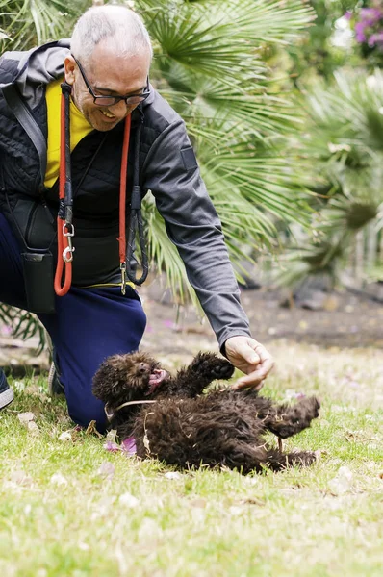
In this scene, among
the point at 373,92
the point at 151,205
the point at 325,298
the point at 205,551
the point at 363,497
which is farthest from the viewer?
the point at 325,298

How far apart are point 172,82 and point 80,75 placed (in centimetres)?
214

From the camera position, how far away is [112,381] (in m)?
2.67

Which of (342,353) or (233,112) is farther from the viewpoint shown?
(342,353)

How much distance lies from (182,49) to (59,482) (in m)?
2.97

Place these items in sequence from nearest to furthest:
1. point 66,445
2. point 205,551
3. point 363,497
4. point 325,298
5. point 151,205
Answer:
point 205,551 < point 363,497 < point 66,445 < point 151,205 < point 325,298

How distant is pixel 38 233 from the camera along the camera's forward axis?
10.1 feet

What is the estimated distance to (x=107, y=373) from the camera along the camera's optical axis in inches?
106

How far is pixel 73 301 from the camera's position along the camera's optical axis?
128 inches

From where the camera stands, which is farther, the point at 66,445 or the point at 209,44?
the point at 209,44

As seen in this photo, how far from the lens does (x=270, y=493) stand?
2219mm

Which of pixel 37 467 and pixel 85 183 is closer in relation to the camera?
pixel 37 467

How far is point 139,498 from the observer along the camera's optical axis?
2152mm

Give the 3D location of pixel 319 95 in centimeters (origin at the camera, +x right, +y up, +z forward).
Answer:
(129, 194, 748)

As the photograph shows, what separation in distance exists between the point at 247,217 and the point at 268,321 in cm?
609

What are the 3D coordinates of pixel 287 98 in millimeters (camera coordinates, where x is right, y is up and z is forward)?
(717, 1424, 5562)

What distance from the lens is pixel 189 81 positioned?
4.69m

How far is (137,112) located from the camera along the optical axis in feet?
9.11

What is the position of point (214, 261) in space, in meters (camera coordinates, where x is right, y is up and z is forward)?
(0.09, 0.10, 2.80)

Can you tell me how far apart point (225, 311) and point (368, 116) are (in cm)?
513

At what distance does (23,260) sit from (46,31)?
1627mm

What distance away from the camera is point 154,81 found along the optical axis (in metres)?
4.59

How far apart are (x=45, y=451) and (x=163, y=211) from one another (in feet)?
3.35
